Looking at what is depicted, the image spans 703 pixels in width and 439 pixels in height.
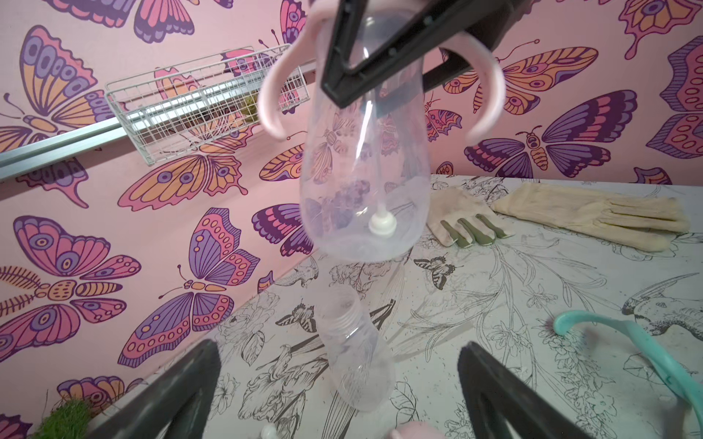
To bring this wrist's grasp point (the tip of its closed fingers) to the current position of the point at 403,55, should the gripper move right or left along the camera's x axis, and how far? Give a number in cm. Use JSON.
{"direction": "right", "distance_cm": 2.4}

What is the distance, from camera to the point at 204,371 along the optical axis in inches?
3.32

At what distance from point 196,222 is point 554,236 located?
675 millimetres

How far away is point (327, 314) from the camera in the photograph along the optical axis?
26.1 cm

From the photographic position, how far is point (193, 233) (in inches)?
20.30

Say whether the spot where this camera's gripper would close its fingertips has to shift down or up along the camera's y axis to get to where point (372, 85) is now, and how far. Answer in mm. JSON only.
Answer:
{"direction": "up", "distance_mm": 101}

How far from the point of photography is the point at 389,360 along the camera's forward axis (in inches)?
12.00

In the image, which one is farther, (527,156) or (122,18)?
(527,156)

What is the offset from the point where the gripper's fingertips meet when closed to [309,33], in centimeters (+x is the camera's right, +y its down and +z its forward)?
(-1.5, -13.5, 2.8)

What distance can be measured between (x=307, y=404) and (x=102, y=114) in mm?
539

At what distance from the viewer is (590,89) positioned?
473mm

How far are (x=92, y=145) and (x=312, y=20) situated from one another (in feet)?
1.503

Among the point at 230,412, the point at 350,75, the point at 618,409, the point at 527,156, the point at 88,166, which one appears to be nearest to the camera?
the point at 350,75

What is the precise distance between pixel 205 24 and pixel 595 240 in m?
0.779

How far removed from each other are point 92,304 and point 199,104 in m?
0.384

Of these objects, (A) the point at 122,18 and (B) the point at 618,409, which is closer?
(B) the point at 618,409

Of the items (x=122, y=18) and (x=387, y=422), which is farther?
(x=122, y=18)

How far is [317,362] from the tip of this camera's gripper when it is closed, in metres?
0.327

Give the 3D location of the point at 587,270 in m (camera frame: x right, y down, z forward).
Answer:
(0.353, 0.075, 0.352)

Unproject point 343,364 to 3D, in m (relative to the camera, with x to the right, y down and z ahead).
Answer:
(0.004, 0.152, 0.269)

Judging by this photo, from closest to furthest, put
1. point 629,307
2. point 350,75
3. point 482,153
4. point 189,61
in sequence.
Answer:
point 350,75
point 629,307
point 189,61
point 482,153

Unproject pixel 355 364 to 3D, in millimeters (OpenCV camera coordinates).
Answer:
(17, 151, 266)

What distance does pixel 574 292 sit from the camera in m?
0.332

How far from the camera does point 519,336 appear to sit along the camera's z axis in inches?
12.22

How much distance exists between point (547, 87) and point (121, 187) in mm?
856

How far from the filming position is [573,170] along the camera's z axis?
55.3 centimetres

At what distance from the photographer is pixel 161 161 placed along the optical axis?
1.538 ft
